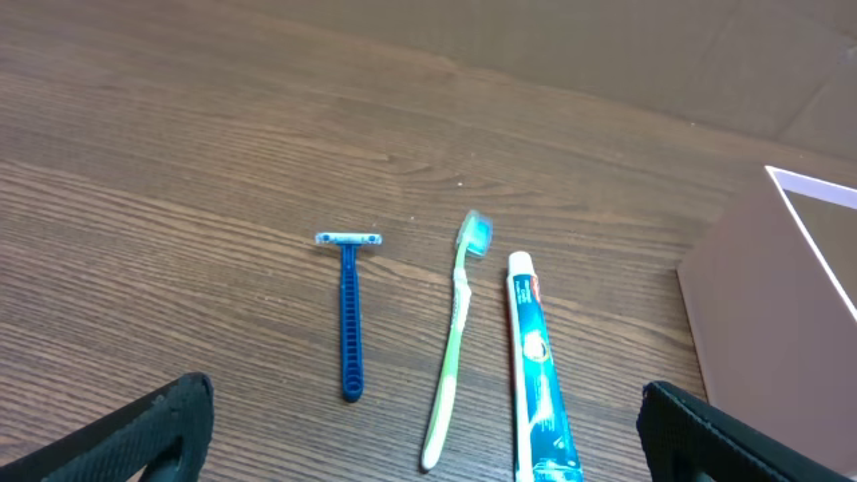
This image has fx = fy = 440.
Is the razor at pixel (x=350, y=241) on the left or right of the gripper as seen in the photo? Answer: Left.
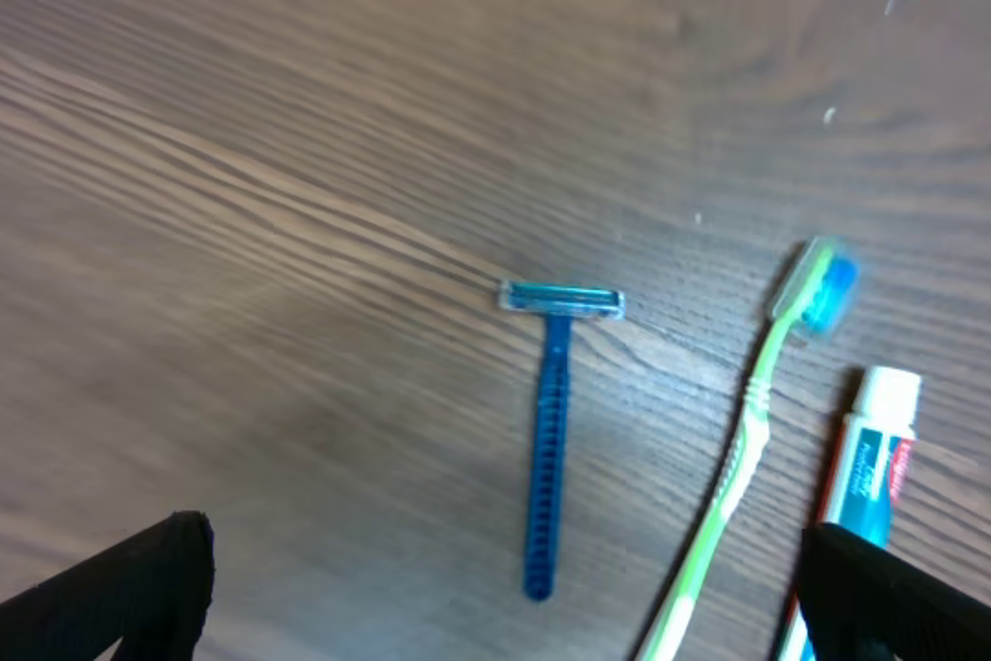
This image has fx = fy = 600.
Is the razor at pixel (x=564, y=303) on the left or right of the gripper as seen in the photo? Answer: Right.
